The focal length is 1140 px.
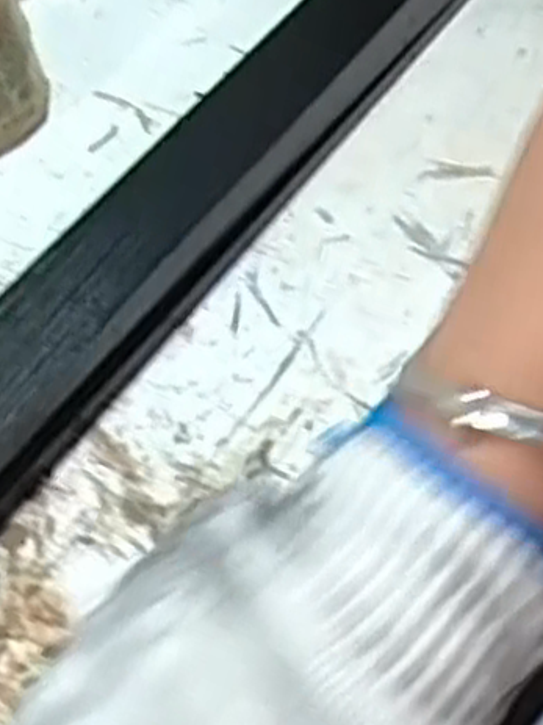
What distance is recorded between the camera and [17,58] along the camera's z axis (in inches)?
23.91

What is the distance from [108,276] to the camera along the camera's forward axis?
50.0cm

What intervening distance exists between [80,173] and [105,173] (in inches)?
0.55

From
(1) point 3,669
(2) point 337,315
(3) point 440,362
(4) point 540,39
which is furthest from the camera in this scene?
(4) point 540,39

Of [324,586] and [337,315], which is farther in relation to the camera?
[337,315]

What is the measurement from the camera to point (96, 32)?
0.718 meters

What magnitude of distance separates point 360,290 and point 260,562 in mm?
304

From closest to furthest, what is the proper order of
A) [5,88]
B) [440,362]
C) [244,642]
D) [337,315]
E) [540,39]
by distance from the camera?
1. [244,642]
2. [440,362]
3. [337,315]
4. [5,88]
5. [540,39]

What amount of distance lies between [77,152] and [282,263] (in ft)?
0.494

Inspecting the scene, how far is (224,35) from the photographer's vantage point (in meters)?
0.698

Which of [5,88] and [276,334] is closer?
[276,334]

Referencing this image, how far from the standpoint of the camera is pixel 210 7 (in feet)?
2.362

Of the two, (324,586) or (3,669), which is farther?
(3,669)

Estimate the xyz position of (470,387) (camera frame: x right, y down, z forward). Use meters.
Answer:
(0.046, 0.006, 0.269)

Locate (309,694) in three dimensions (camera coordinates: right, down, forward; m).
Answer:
(0.008, 0.068, 0.246)

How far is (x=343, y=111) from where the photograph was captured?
639 mm

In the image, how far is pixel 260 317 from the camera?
21.49 inches

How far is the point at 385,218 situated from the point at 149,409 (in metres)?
0.161

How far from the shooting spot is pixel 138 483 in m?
0.492

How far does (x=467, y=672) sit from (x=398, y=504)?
0.038 m

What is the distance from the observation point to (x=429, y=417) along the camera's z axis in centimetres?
27.4

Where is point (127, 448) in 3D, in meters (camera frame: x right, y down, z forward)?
(-0.062, 0.037, 0.503)
